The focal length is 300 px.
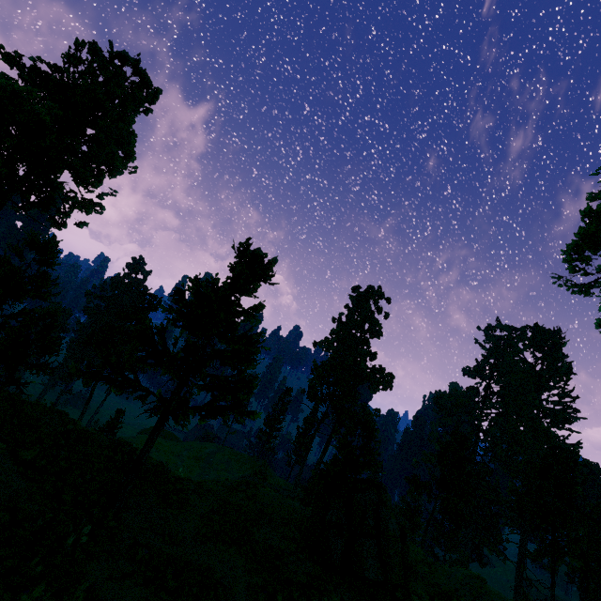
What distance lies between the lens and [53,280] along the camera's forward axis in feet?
41.1

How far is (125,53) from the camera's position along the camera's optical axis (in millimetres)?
21688

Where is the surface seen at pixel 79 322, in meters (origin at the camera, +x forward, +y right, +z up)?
(69.06, -50.83, -5.07)

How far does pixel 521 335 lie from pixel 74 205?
86489 millimetres

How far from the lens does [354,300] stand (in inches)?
2227

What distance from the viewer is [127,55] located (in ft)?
71.3

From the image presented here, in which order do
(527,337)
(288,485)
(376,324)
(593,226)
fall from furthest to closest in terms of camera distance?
1. (527,337)
2. (288,485)
3. (376,324)
4. (593,226)

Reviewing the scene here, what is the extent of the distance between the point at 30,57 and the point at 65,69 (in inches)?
73.5

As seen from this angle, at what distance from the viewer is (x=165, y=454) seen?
57656 millimetres

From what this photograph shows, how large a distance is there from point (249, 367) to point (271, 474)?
58.5 meters

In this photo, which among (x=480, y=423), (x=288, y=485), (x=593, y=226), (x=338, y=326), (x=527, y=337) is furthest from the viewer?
(x=527, y=337)

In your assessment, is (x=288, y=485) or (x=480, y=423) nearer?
(x=288, y=485)

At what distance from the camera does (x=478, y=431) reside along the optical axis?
66.6 meters

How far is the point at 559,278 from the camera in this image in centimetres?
1773

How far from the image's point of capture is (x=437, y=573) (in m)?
14.7

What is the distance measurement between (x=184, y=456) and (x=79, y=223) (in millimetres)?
53645

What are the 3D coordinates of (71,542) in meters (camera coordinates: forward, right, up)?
(8.01, -6.09, -6.44)

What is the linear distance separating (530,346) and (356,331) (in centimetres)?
5398

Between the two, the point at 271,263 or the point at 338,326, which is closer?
the point at 271,263

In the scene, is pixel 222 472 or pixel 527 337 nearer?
pixel 222 472

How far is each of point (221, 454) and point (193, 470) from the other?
736cm

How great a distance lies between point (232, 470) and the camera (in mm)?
56562

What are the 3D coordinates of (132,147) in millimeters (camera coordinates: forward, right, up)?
(20438, -11400, 10378)
